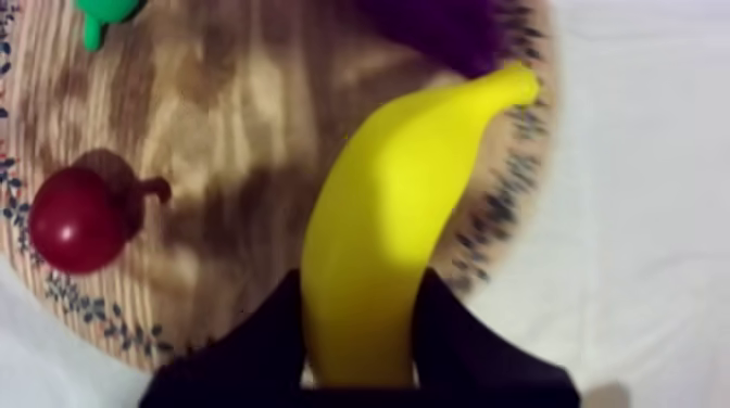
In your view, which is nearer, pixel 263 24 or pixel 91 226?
pixel 91 226

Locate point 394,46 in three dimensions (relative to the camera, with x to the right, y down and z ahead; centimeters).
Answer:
(0.8, -7.2, 18.2)

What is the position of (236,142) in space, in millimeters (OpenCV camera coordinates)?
(-62, -28, 178)

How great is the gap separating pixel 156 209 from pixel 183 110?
0.048m

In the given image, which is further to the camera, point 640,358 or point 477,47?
point 640,358

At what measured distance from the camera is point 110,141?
16.5 cm

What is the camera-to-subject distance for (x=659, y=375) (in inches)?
11.41

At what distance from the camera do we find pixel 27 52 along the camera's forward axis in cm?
14.3

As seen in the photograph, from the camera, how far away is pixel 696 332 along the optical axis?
0.952ft

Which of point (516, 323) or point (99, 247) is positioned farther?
point (516, 323)

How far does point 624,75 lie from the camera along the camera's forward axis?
0.690 feet

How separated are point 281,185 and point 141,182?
66mm

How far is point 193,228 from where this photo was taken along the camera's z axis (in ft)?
0.598

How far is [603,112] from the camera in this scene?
0.698 feet

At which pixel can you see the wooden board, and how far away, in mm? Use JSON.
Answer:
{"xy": [239, 107], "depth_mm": 175}

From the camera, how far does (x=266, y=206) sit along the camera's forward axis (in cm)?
18.7

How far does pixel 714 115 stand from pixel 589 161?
139 millimetres

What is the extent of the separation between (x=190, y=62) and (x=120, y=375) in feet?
0.562
